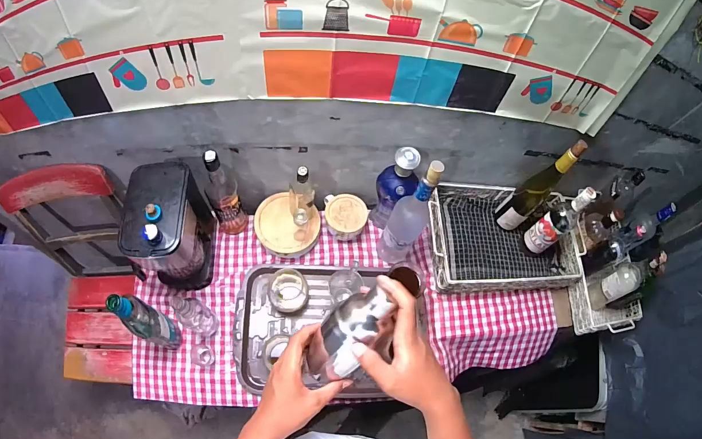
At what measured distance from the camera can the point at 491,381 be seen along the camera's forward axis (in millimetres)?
1310

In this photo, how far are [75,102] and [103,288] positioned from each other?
78.7cm

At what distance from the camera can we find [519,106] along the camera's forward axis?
24.35 inches

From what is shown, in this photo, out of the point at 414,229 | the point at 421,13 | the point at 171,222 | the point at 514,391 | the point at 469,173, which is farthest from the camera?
the point at 514,391

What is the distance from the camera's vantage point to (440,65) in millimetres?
539

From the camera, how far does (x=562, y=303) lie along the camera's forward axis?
0.831 m

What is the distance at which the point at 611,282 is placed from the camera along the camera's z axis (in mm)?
730

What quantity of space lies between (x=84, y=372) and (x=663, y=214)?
181.0cm

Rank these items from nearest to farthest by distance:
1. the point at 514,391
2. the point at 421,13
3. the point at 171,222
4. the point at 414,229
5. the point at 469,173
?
the point at 421,13 < the point at 171,222 < the point at 414,229 < the point at 469,173 < the point at 514,391

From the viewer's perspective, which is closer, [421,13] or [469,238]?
[421,13]

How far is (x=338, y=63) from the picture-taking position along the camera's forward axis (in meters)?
0.530

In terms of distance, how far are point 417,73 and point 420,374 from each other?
0.458 meters

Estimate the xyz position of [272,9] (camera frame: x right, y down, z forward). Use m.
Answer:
(-0.108, -0.295, 0.426)

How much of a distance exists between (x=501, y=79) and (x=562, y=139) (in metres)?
0.293

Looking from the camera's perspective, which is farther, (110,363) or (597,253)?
(110,363)

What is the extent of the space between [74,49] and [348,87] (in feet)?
1.607

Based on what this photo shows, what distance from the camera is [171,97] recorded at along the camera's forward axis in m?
0.552

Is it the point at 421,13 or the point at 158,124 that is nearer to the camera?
the point at 421,13

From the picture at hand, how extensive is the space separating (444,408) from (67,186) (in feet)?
3.155

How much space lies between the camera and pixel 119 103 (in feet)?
1.753

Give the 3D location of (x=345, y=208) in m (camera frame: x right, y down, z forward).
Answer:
(-0.012, -0.026, 0.845)

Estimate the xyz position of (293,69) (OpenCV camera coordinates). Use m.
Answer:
(-0.092, -0.243, 0.534)

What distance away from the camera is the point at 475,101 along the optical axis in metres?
0.613
